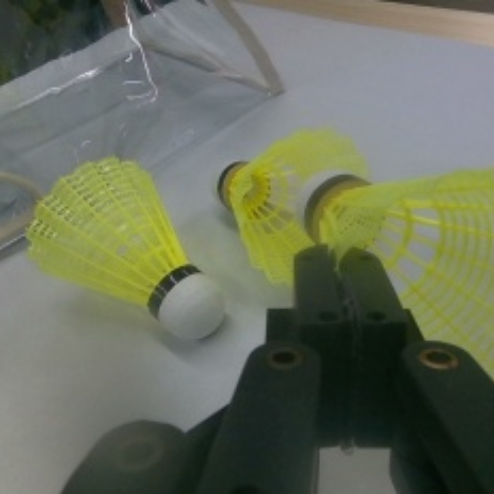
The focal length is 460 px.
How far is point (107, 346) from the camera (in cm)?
19.8
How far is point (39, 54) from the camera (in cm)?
24.3
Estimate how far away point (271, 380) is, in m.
0.068
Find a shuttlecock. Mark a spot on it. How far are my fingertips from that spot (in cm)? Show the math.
Where the fingertips would meet: pixel (327, 290), depth ≈ 11.2 cm
Shuttlecock: pixel (101, 233), depth ≈ 18.3 cm
Forward = object depth − fingertip depth = 18.3 − 11.2 = 7.1 cm
Right of the fingertips ≈ -8.4 cm
Down from the fingertips ≈ -1.7 cm
Total distance = √(forward² + right² + down²) = √(7.1² + (-8.4)² + (-1.7)²) = 11.1 cm
